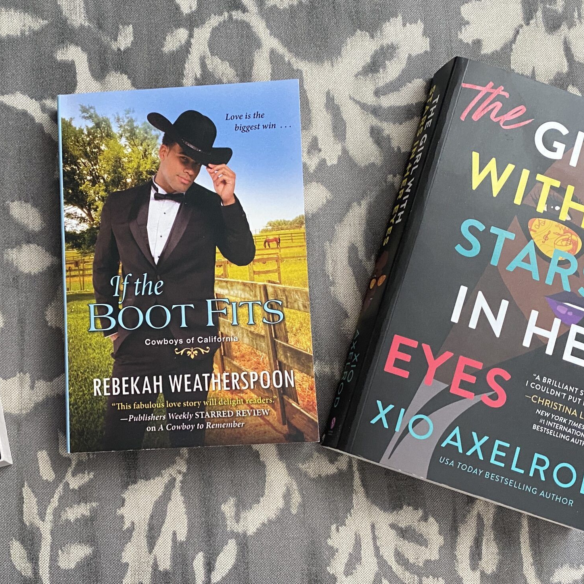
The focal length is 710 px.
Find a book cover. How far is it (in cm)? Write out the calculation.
Position in the image: (521, 297)
Opposite edges: (477, 493), (562, 90)
Size in the image = √((562 - 477)² + (493 - 90)²) = 412 px
True size ≈ 20.8 cm
Depth = focal length × true size / size in the image = 710 × 20.8 / 412 = 35.8 cm
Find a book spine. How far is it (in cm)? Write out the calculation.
Position in the image: (388, 263)
Opposite edges: (332, 446), (448, 62)
Size in the image = √((448 - 332)² + (446 - 62)²) = 401 px
True size ≈ 20.6 cm
Depth = focal length × true size / size in the image = 710 × 20.6 / 401 = 36.5 cm
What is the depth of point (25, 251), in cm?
38.0
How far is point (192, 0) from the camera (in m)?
0.395
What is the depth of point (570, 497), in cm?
35.2
